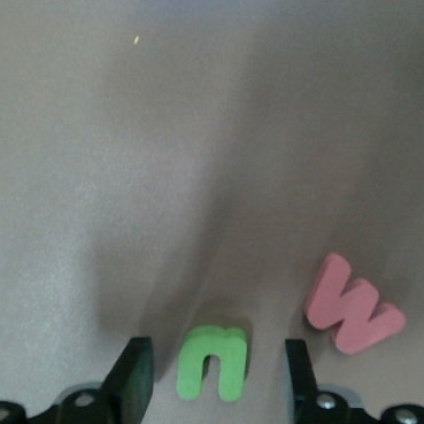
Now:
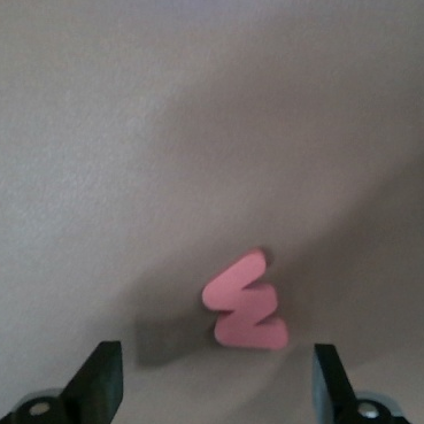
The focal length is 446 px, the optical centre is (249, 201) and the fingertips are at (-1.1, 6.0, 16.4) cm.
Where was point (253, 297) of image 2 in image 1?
[353, 298]
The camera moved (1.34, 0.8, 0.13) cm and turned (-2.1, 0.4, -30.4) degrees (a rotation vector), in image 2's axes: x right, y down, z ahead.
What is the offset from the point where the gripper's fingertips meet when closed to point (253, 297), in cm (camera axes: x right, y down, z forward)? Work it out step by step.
Match in image 1: (353, 298)
Lens distortion: small
Without the rotation = (353, 298) rotated by (2.1, -0.4, 30.4) degrees = (290, 320)
Disparity in x = 290 − 253 = 37 px
Pixels from centre = 290 − 249 = 41 px
Depth = (focal length × move right − pixels from centre × move ahead) / disparity = (446 × 1.34 − 41 × 0.13) / 37 = (597.64 − 5.33) / 37 = 592.31 / 37 = 16.0 cm
Right of the camera = (x − centre x) × depth / focal length = (253 − 249) × 16.0 / 446 = 0.1 cm
Down from the camera = (y − centre y) × depth / focal length = (297 − 201) × 16.0 / 446 = 3.4 cm
From the fingertips = (right, down, depth) − fingertips = (0.1, 3.4, 16.0) − (-1.1, 6.0, 16.4) = (1.2, -2.6, -0.4) cm
Between the fingers? no
